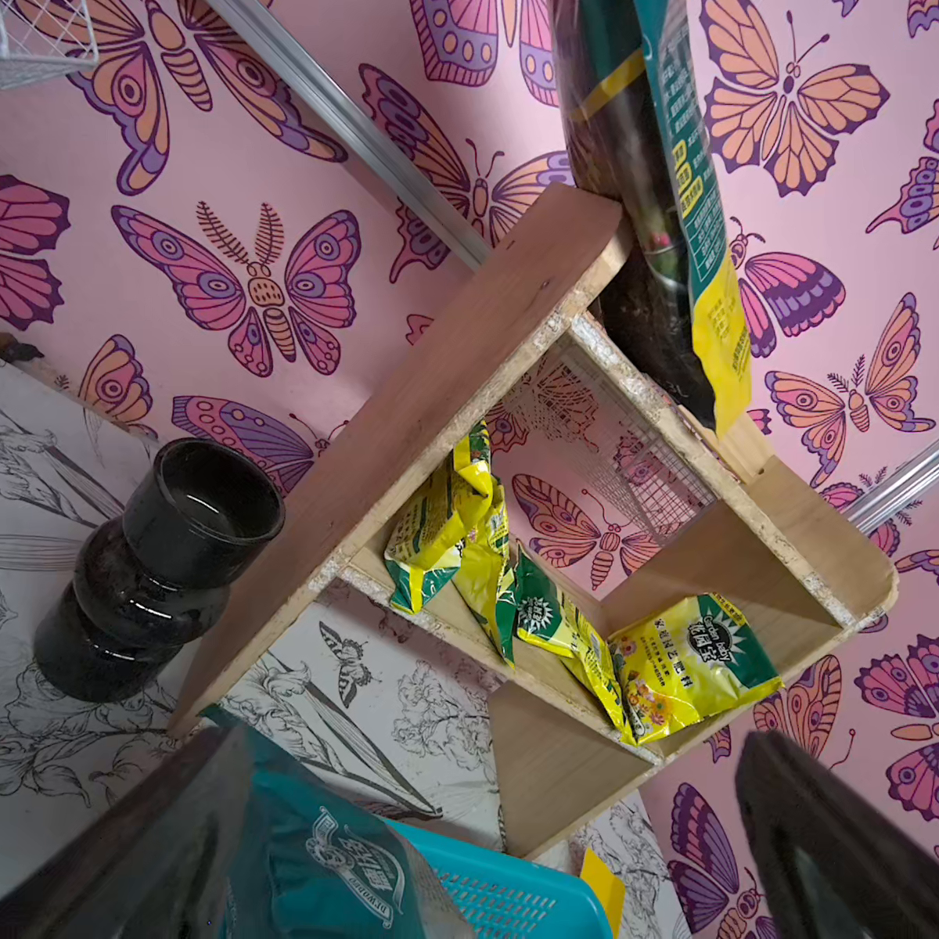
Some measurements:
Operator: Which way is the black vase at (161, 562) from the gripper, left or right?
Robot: Left.
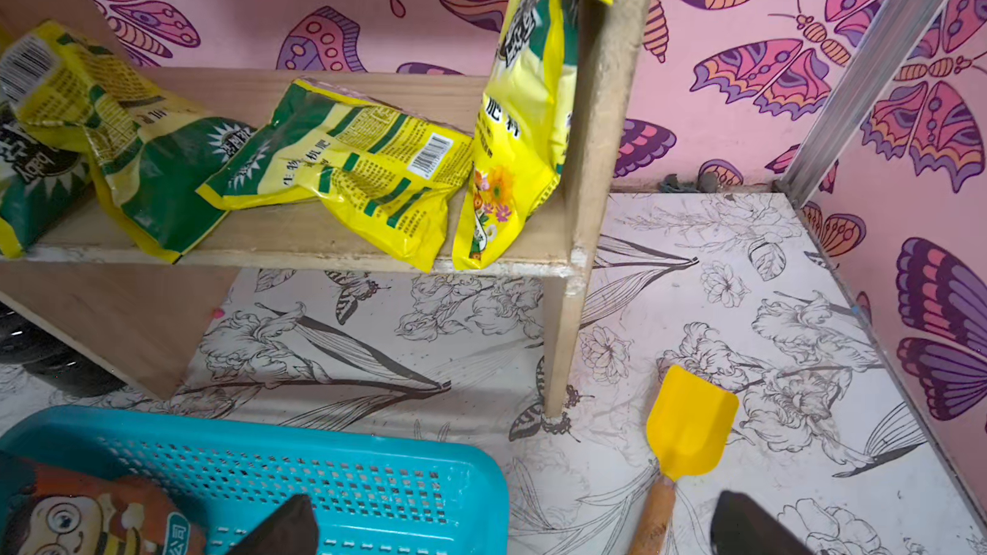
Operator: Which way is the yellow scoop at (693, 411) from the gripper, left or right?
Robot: Right.
